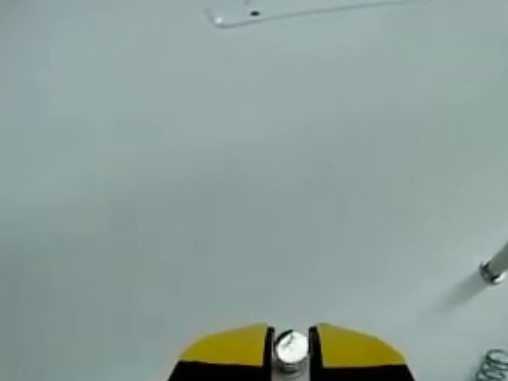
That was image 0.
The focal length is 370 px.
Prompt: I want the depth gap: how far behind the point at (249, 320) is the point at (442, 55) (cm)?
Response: 15.8 cm.

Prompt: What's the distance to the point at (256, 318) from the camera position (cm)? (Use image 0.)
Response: 18.2 cm.

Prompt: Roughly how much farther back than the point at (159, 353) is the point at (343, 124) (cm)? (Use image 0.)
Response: 9.9 cm.

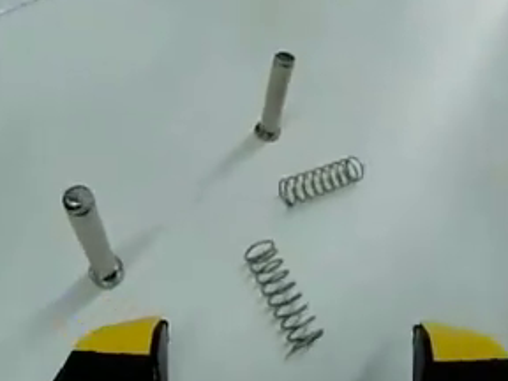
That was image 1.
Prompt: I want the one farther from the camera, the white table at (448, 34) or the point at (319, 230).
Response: The white table at (448, 34).

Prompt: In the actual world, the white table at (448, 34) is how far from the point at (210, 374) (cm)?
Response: 48.7 cm.

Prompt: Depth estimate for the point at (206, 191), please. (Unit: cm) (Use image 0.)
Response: 23.2 cm.

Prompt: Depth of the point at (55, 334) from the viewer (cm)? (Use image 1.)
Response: 14.0 cm.

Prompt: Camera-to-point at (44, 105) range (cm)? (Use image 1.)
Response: 22.9 cm.

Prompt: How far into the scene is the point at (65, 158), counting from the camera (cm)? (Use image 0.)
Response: 25.1 cm.

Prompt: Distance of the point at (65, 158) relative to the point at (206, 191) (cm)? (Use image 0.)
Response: 11.4 cm.

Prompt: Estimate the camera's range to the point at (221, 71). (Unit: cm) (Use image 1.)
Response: 27.8 cm.

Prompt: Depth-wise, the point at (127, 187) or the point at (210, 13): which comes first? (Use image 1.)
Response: The point at (127, 187).

